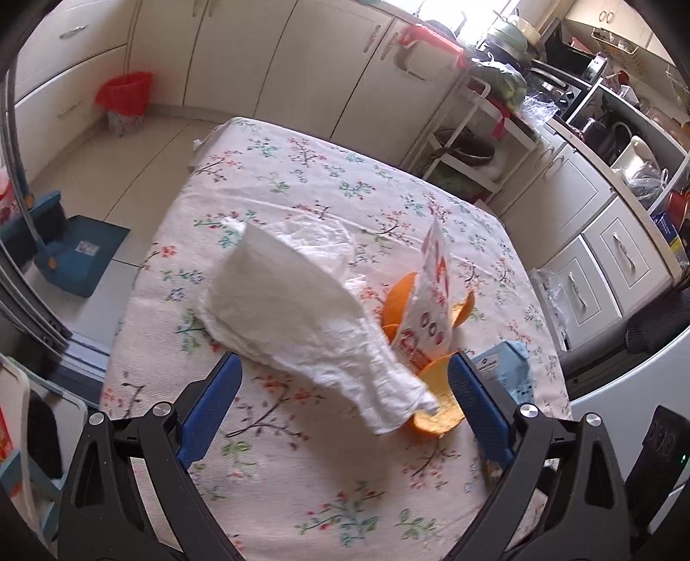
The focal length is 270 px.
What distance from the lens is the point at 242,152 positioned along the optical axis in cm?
24.6

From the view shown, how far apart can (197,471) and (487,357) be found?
0.22 meters

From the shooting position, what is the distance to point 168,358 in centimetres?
12.3

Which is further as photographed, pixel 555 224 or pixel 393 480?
pixel 555 224

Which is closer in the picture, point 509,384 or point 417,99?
point 509,384

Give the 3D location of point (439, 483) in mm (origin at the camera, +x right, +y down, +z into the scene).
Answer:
(69, 146, 140)

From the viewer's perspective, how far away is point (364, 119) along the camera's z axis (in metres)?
1.01

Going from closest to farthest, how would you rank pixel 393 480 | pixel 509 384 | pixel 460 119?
pixel 393 480 → pixel 509 384 → pixel 460 119

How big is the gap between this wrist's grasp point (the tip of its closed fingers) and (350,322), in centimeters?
1.9

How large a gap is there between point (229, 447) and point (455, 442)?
0.16 m

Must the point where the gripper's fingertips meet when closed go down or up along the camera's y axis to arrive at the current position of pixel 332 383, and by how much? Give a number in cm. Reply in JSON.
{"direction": "down", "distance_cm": 2.0}

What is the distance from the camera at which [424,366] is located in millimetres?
181

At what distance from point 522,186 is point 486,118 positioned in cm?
32.8

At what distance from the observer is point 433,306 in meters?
0.18

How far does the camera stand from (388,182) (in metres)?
0.34

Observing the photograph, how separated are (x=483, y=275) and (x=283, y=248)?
0.896 feet

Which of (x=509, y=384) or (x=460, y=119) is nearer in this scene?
(x=509, y=384)

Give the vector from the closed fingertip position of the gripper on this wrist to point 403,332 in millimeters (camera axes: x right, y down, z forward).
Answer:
(38, -3, 31)

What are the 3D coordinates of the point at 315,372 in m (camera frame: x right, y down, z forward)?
(-0.016, 0.050, 0.139)

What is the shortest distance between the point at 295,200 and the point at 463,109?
98.0 cm

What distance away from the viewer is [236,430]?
0.390 ft

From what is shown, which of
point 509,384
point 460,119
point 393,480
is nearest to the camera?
point 393,480

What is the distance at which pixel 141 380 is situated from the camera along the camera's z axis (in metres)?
0.11

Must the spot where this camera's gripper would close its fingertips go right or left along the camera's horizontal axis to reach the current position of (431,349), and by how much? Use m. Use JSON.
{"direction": "right", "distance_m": 0.065}

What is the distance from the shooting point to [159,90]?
0.76 metres

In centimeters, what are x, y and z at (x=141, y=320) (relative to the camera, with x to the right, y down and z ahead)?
(-12.1, 2.4, 12.4)

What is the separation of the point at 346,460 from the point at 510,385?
0.14 metres
